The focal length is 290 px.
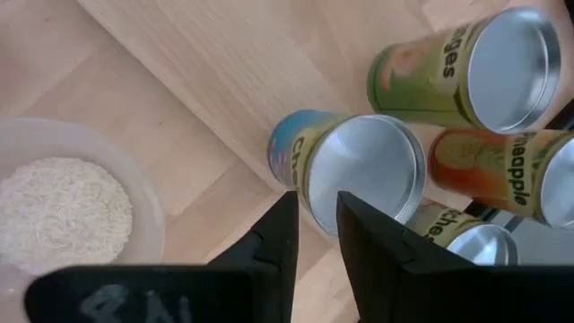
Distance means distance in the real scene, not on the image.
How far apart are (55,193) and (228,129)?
142 millimetres

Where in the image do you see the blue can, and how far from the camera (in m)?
(359, 170), 0.150 m

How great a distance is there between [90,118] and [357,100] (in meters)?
0.218

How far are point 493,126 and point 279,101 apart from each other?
142 mm

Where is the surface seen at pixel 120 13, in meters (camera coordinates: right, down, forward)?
(-0.108, -0.095, 0.188)

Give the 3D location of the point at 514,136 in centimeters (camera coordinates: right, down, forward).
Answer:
(16.7, -1.7, 21.3)

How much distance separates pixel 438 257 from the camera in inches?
2.47

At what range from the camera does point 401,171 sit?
0.153 meters

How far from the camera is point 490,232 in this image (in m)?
0.185

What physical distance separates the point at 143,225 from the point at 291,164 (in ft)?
0.465

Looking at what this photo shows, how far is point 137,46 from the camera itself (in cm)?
19.4

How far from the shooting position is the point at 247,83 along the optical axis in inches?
8.62

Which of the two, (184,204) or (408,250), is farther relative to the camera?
(184,204)

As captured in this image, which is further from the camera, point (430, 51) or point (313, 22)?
point (313, 22)

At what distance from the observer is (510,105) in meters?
0.173

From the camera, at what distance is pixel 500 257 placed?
19.5cm

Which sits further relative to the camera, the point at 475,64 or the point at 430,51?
the point at 430,51

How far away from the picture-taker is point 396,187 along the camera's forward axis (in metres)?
0.155
